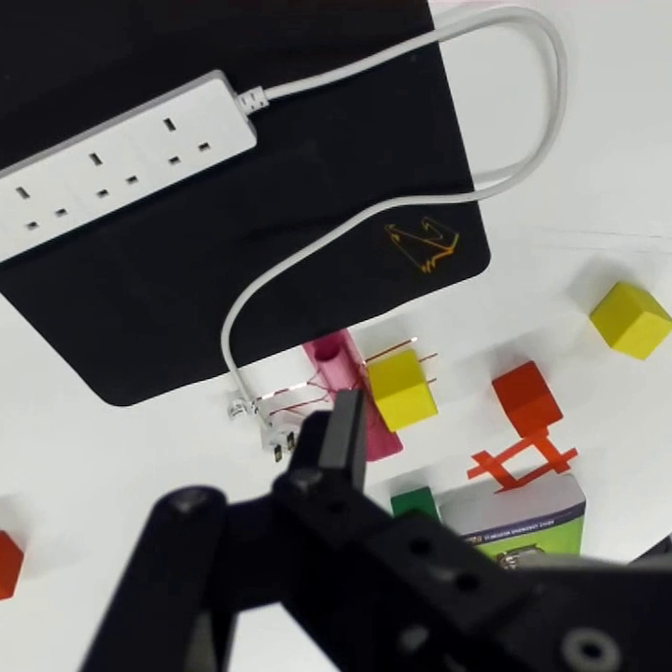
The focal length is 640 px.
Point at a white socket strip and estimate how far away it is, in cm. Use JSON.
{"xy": [96, 168], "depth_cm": 42.0}
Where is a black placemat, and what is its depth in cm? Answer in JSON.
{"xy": [152, 316], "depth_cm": 52.8}
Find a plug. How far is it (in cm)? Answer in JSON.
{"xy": [277, 435], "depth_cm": 64.5}
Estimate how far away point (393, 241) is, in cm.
53.4
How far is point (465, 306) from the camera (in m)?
0.598
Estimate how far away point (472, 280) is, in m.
0.580
